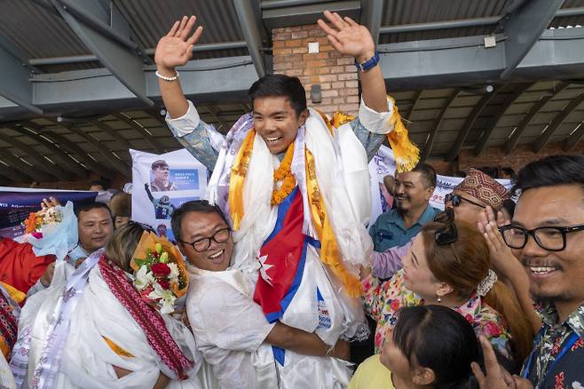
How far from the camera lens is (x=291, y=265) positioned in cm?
196

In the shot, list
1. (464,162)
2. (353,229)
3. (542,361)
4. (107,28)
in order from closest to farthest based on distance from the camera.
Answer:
(542,361) < (353,229) < (107,28) < (464,162)

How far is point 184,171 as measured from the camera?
13.9 feet

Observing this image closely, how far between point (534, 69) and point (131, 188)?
4.07 m

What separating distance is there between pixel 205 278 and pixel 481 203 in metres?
1.49

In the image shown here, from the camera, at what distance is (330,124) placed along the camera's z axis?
2305 mm

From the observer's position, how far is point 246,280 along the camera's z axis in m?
2.07

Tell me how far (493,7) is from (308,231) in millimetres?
3470

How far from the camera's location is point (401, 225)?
3.30 m

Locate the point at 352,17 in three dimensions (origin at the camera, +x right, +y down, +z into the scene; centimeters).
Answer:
(56, -164, 428)

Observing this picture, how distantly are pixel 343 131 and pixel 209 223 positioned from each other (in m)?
0.75

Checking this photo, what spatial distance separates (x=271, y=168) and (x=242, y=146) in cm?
18

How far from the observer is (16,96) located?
4.64 metres

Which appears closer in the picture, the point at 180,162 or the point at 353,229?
the point at 353,229

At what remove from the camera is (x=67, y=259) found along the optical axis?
3199mm

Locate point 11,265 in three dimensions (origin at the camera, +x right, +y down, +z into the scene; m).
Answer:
(-1.90, 0.48, 3.13)

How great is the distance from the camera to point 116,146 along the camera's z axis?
9.34 metres

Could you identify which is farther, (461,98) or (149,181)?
(461,98)

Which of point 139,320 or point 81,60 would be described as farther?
point 81,60

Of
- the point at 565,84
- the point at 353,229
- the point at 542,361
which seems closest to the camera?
the point at 542,361

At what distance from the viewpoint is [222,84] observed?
473 cm

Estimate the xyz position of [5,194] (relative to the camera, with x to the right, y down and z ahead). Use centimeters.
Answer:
(-248, 0, 400)

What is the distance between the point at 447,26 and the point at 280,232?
3.33 meters
